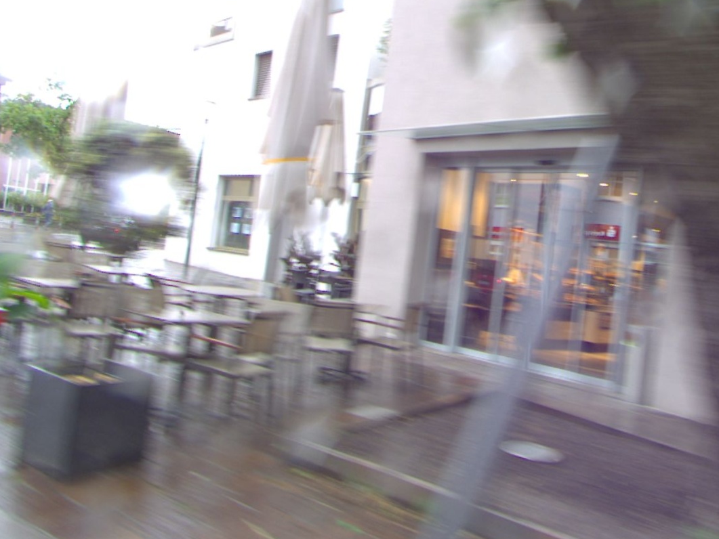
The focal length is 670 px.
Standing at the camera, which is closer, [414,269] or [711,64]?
[711,64]

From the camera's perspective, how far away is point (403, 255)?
32.5 feet

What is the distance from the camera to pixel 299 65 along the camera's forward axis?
593 centimetres

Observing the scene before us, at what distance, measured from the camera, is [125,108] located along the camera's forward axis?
9.66 metres

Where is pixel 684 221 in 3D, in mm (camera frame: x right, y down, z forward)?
(1213, -172, 2352)

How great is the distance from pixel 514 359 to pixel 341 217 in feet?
29.0

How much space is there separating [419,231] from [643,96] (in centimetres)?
774

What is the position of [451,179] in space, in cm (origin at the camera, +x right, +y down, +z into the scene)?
(144, -137, 1035)

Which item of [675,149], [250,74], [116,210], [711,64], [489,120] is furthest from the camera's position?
[250,74]

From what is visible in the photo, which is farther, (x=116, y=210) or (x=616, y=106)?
(x=116, y=210)

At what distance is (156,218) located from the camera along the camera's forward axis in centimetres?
402

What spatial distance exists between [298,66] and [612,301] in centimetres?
426

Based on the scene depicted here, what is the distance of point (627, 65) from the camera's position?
2073 mm

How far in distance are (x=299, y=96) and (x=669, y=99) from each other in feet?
14.1

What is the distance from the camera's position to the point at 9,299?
5241mm

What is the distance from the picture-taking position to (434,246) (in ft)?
32.8

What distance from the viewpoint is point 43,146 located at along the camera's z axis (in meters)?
44.8

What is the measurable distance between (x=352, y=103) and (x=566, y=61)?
1522 centimetres

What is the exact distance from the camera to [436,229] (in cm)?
1000

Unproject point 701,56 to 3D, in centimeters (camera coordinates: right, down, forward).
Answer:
(110, -67, 202)

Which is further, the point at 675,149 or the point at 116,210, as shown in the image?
the point at 116,210

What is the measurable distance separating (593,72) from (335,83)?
407 centimetres

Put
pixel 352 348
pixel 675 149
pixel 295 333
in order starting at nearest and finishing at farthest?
pixel 675 149 → pixel 295 333 → pixel 352 348
